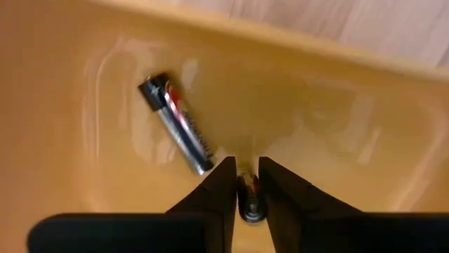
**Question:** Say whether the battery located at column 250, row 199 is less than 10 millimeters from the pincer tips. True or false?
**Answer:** false

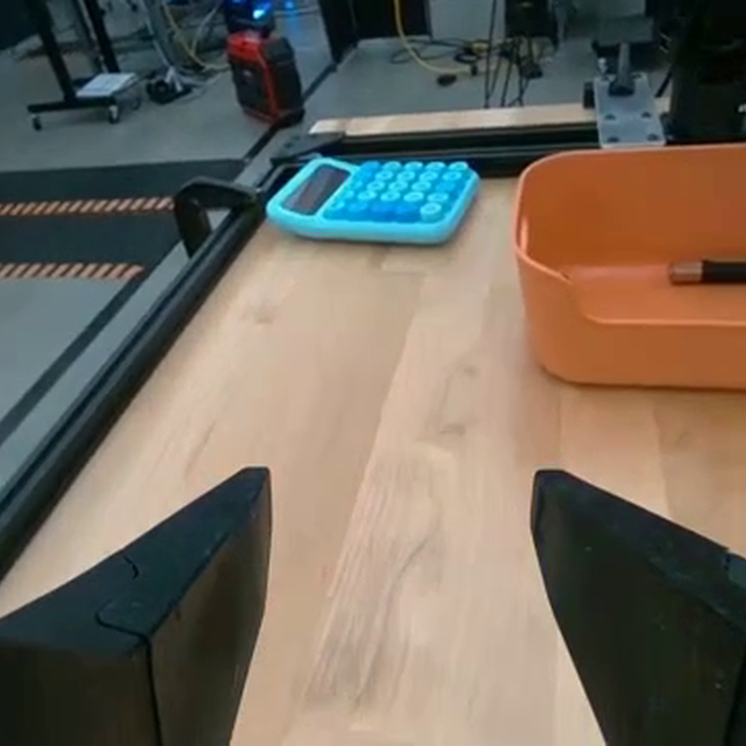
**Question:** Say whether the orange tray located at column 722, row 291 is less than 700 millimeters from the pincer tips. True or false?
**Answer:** true

